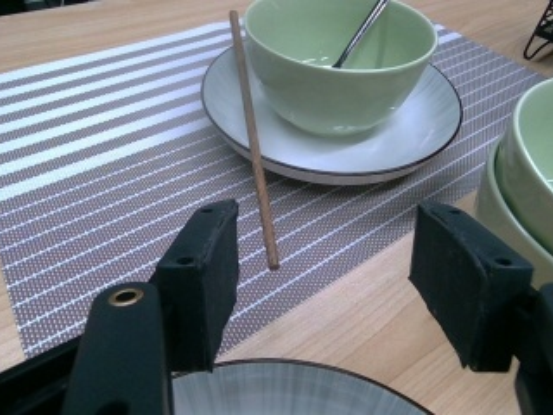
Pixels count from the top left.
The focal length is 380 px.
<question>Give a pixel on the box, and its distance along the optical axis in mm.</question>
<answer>The camera can't see the box from here.</answer>
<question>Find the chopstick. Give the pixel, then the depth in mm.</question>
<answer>(x=254, y=140), 212mm</answer>
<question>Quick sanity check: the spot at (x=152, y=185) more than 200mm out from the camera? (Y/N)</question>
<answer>Y</answer>
